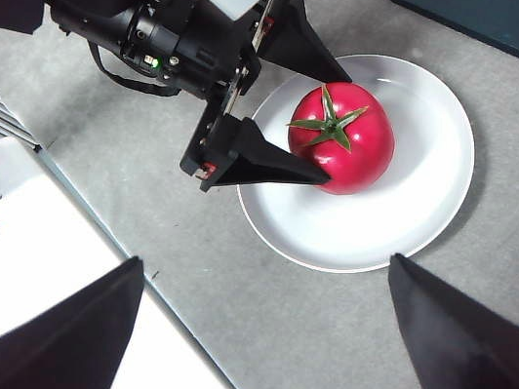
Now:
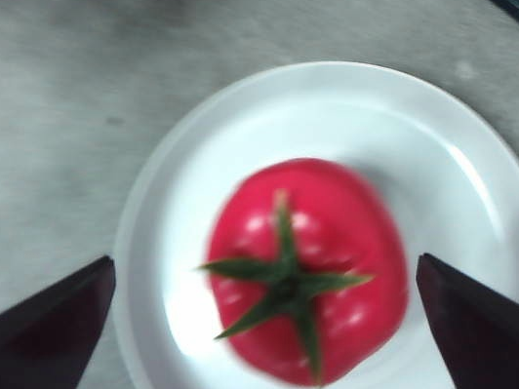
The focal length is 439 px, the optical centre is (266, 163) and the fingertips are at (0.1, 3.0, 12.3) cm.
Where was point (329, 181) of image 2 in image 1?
[349, 87]
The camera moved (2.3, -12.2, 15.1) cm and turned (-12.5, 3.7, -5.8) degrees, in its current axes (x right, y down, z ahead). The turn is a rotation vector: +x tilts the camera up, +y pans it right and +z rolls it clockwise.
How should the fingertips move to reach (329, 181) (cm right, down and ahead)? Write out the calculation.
Match in image 1: (349, 87)
Lens distortion: small
Corrected for the turn = (349, 87) rotated by (12.5, -3.7, 5.8) degrees = (337, -8)
Shift in y = -8 − 181 = -189 px
Pixels from centre = -8 − 163 = -171 px
Depth = (focal length × move down − pixels from centre × move ahead) ÷ shift = (439 × (-12.2) − (-171) × 15.1) ÷ (-189) = (-5355.8 − (-2582.1)) ÷ (-189) = -2773.7 ÷ (-189) = 14.7 cm
Right of the camera = (x − centre x) × depth ÷ focal length = (329 − 266) × 14.7 ÷ 439 = 2.1 cm
Down from the camera = (y − centre y) × depth ÷ focal length = (181 − 163) × 14.7 ÷ 439 = 0.6 cm
Offset = (right, down, depth) − fingertips = (2.1, 0.6, 14.7) − (0.1, 3.0, 12.3) = (2.0, -2.4, 2.4) cm
Is that point where the fingertips would close? no
